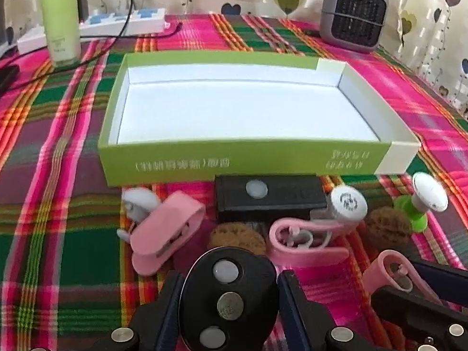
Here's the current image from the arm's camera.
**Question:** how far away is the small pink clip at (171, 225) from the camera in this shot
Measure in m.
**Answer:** roughly 0.146 m

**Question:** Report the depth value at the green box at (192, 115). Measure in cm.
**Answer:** roughly 24.3 cm

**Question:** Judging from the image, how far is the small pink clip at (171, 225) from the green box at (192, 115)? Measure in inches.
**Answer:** roughly 5.1 in

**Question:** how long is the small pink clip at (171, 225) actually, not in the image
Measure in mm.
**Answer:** roughly 49 mm

